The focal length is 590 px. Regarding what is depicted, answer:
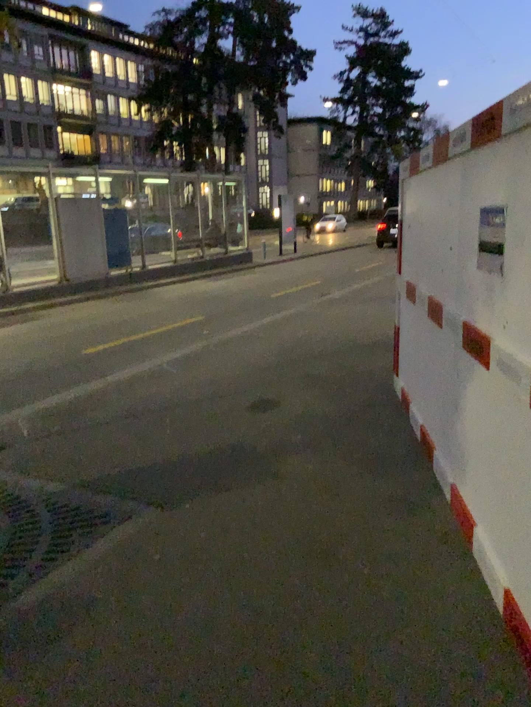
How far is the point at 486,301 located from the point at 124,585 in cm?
215

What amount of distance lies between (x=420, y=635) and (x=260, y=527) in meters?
1.12

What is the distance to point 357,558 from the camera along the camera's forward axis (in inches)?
116

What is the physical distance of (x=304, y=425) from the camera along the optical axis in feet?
15.8

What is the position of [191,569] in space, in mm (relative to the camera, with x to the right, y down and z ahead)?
(-364, 1108, 2910)

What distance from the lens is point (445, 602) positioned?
8.45 ft

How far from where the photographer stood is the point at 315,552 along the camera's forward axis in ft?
9.86

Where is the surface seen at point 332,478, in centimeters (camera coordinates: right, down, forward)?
(44, 87, 384)

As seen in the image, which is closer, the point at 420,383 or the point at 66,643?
the point at 66,643

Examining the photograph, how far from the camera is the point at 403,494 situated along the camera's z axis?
3572 mm

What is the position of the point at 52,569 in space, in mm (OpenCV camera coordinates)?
(-1069, 1128, 2963)

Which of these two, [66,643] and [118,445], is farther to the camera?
[118,445]

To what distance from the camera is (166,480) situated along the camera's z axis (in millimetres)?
3914

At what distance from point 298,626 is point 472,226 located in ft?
6.42

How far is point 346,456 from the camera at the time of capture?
4.19m

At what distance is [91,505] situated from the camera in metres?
3.62

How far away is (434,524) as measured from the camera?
321cm

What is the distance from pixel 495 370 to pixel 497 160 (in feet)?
2.90

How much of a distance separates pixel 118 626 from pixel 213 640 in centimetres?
42

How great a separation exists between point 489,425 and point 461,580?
74 centimetres
